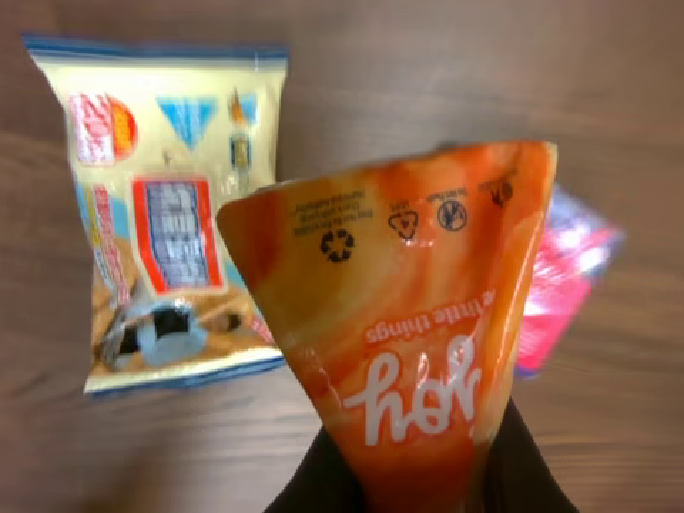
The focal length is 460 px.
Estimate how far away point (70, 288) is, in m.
0.314
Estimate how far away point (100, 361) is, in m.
0.302
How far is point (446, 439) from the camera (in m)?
0.063
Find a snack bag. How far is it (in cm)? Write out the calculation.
Pixel: (170, 107)
Endpoints: (149, 385), (156, 47)
Span in pixels = sqrt((156 - 149)**2 + (385 - 47)**2) = 338 px
True span ~ 21.1 cm
Depth = focal length * true span / span in pixels = 460 * 21.1 / 338 = 28.7 cm
